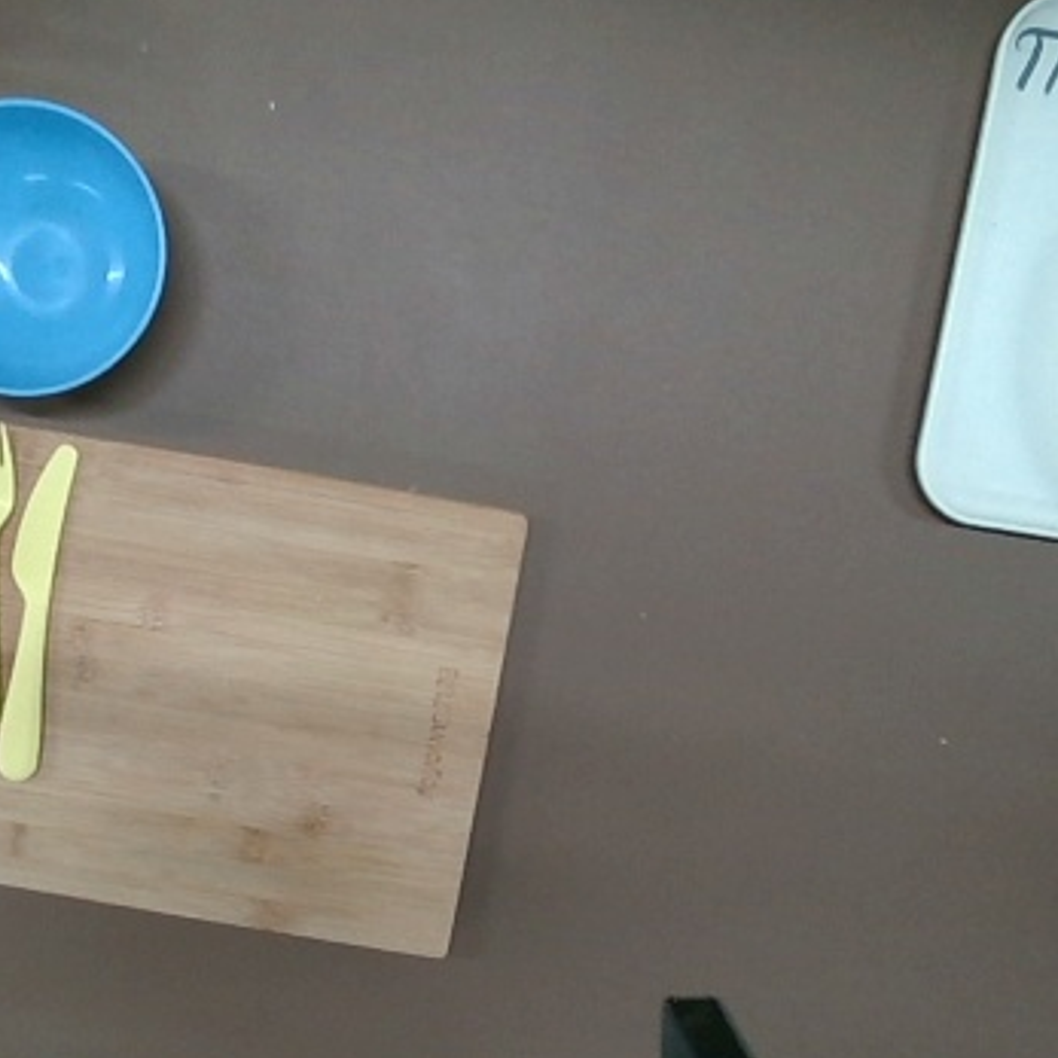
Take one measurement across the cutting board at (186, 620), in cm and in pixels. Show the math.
Actual size ≈ 23.7 cm
Edge pixels: (137, 906), (214, 461)
Size in pixels = √((214 − 137)² + (906 − 461)²) = 452 px
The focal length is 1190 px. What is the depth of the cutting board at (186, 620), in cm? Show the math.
Depth = focal length × actual size ÷ size in pixels = 1190 × 23.7 ÷ 452 = 62.4 cm
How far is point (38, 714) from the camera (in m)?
0.607
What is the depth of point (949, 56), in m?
0.590
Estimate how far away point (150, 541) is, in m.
0.599
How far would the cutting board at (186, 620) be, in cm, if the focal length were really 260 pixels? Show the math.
Depth = focal length × actual size ÷ size in pixels = 260 × 23.7 ÷ 452 = 13.6 cm
